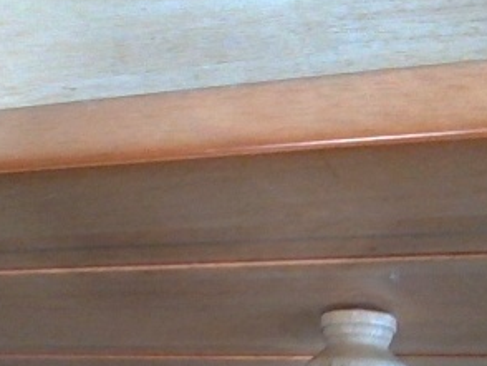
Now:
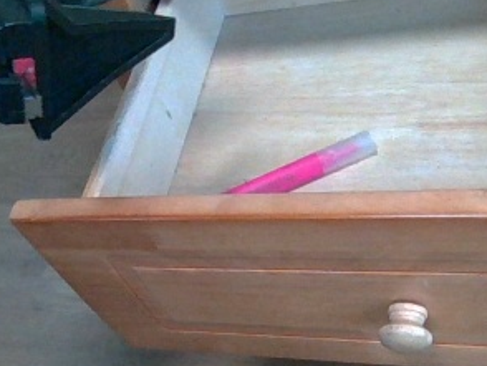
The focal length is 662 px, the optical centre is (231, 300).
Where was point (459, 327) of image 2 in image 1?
[454, 334]
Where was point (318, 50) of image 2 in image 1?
out of view
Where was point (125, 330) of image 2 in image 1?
out of view
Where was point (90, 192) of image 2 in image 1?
out of view
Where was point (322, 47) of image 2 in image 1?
out of view
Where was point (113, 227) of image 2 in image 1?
out of view
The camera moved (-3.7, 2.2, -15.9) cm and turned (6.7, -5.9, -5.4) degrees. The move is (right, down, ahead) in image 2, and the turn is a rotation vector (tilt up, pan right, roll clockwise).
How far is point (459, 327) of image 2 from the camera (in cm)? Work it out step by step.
Same point in image 1: (454, 334)
Lens distortion: small
Corrected for the turn = (454, 334) rotated by (-6.7, 5.9, 5.4) degrees = (529, 441)
Disparity in y = 441 - 327 = 114 px
Pixels from centre = 441 - 300 = 141 px
Depth = (focal length × move down - pixels from centre × move ahead) / disparity = (662 × 2.2 - 141 × (-15.9)) / 114 = (1456.4 - (-2241.9)) / 114 = 3698.3 / 114 = 32.4 cm
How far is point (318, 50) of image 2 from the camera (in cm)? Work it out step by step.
Same point in image 1: out of view, so can't triangulate
Depth ≈ 47.2 cm
